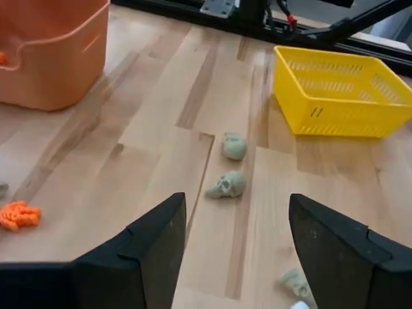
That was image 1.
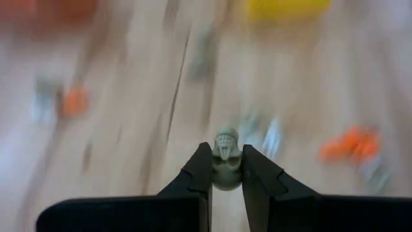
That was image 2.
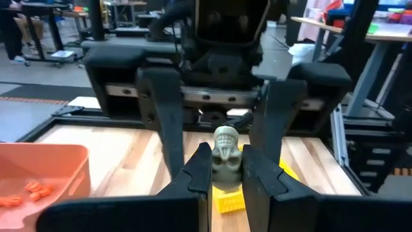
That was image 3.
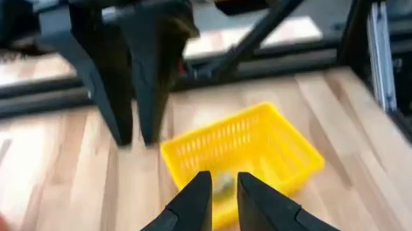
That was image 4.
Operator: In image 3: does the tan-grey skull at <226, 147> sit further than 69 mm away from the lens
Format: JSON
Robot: {"result": true}
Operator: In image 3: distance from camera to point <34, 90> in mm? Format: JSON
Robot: {"result_mm": 2692}
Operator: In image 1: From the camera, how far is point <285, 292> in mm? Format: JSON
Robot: {"result_mm": 188}
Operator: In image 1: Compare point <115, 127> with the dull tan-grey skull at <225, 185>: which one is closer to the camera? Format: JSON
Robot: {"result": "dull tan-grey skull at <225, 185>"}
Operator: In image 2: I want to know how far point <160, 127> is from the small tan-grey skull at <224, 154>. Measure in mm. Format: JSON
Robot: {"result_mm": 162}
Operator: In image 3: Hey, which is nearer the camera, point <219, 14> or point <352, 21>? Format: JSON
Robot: {"result": "point <219, 14>"}
